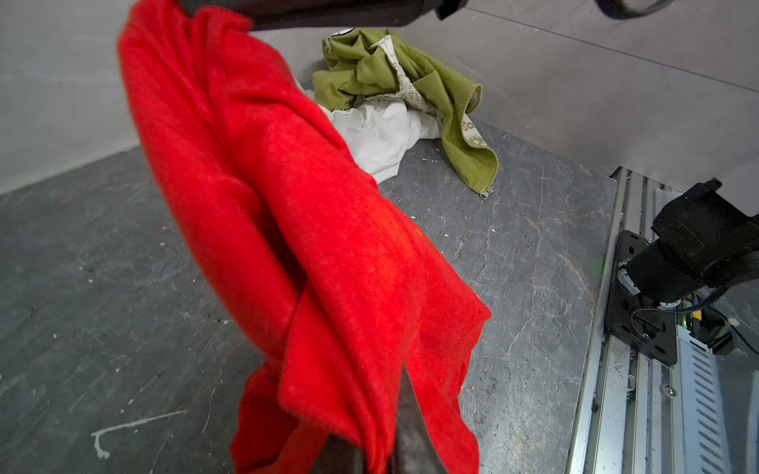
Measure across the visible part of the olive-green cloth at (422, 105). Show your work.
Actual size ≈ 35.8 cm
Opposite edges: (322, 49), (484, 141)
Apparent size = √((484 - 322)² + (141 - 49)²) = 186 px
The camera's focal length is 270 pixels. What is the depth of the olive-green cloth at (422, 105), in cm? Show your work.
Depth = focal length · actual size / apparent size = 270 · 35.8 / 186 = 52.0 cm
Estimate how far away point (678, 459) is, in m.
0.25
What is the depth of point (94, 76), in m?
0.42
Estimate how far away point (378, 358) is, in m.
0.07
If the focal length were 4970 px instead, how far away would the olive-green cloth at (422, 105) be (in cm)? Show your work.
Depth = focal length · actual size / apparent size = 4970 · 35.8 / 186 = 956.6 cm
